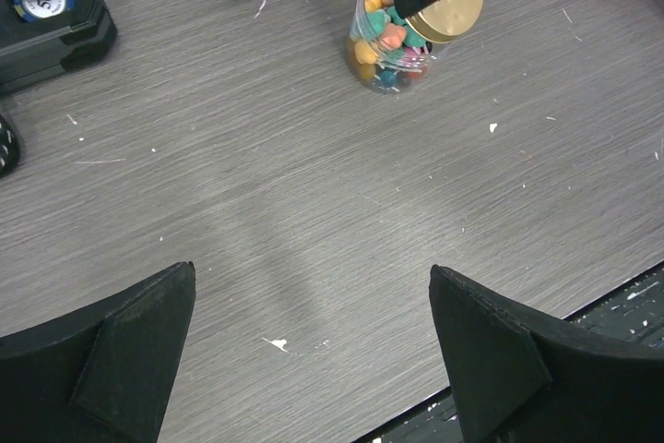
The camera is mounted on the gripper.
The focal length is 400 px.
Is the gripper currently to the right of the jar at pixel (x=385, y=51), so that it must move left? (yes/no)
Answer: No
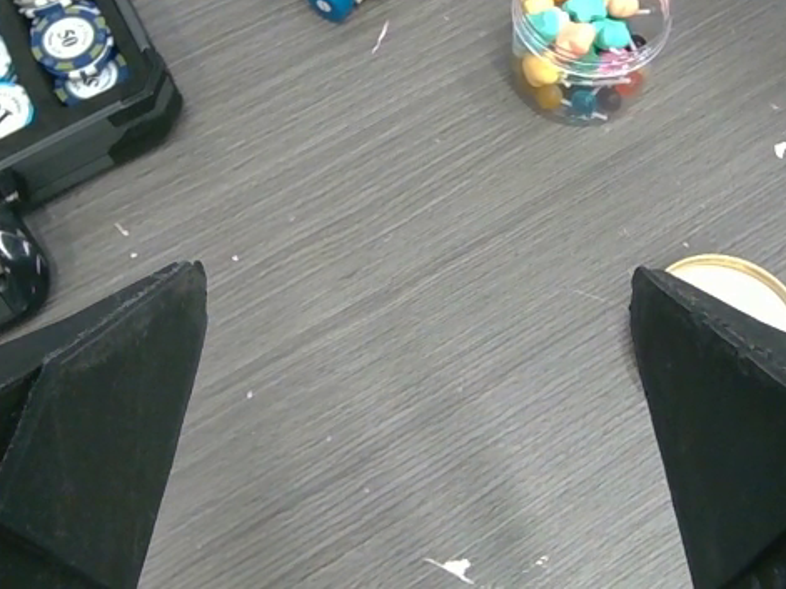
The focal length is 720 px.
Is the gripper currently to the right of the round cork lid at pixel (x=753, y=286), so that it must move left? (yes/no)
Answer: No
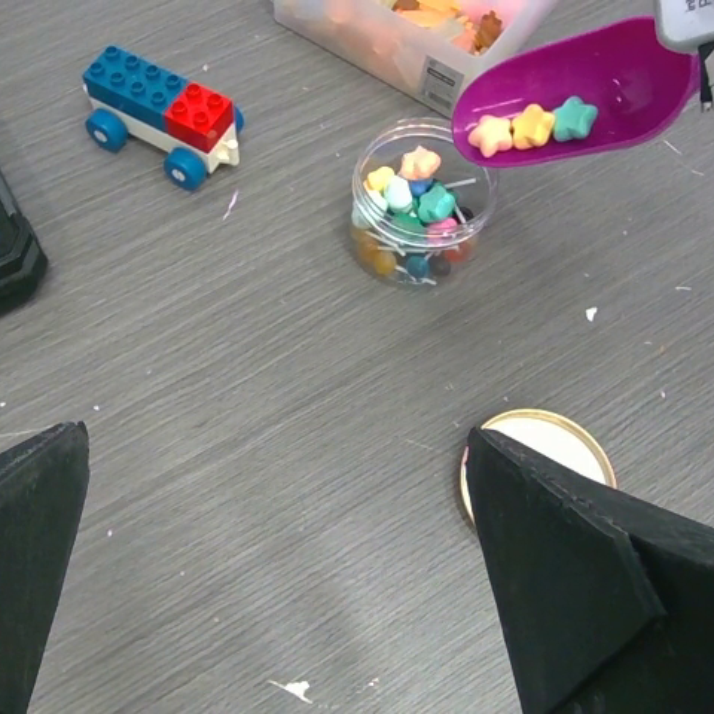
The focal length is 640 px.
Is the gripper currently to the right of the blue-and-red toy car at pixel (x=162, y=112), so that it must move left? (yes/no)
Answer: Yes
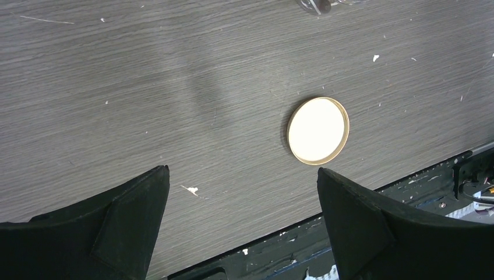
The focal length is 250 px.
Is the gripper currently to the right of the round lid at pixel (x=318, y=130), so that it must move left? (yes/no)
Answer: No
